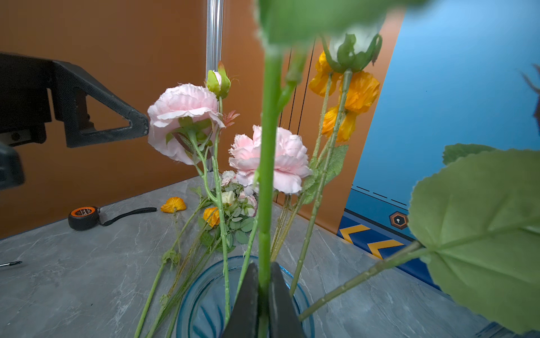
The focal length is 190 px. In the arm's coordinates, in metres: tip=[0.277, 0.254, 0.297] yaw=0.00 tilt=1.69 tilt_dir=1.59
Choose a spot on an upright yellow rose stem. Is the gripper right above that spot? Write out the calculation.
Upright yellow rose stem: at (267, 146)
Where the gripper would land: (261, 271)
Error right in the image ≈ -0.006 m (measured parallel to the ground, though from here the point appears right of the landing spot)
Error up in the image ≈ -0.013 m (measured parallel to the ground, though from here the point appears above the landing spot)
Image right, in the arm's axes = (cos(yaw), sin(yaw)) = (cos(0.00), sin(0.00)) = (1.000, 0.000)
Image up, in the arm's axes = (-sin(yaw), cos(yaw)) = (0.000, 1.000)
Move = error right × image right + error up × image up = -0.006 × (1.000, 0.000) + (-0.013) × (0.000, 1.000) = (-0.006, -0.013) m
Goal = tip + move = (0.277, 0.254) + (-0.006, -0.013) = (0.271, 0.241) m
Length of the move = √((-0.006)² + (-0.013)²) = 0.014 m
Lined up (within 0.02 m)? 0.014 < 0.02, so yes
